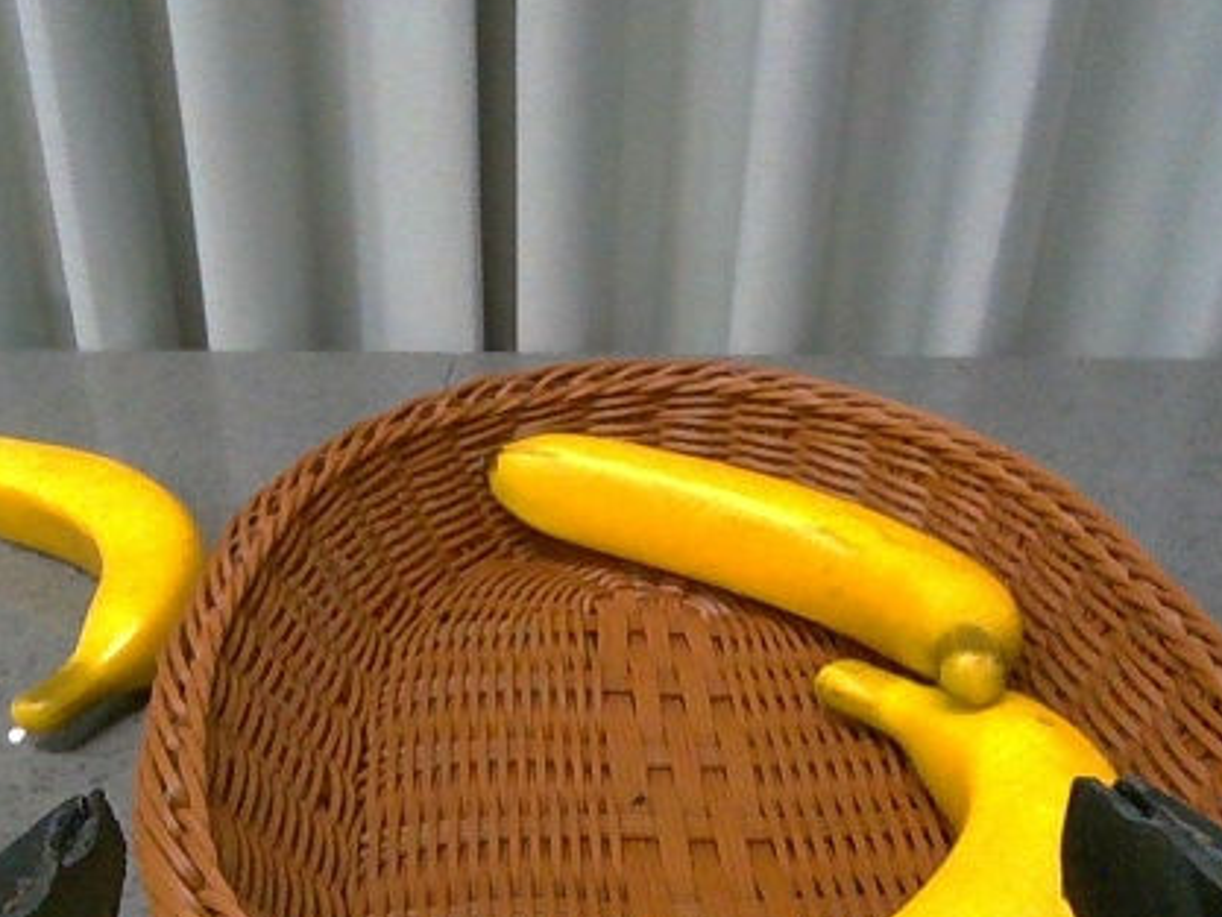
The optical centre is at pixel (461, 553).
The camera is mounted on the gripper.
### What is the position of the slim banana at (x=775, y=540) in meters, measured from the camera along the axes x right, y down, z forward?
(0.098, -0.004, 0.366)

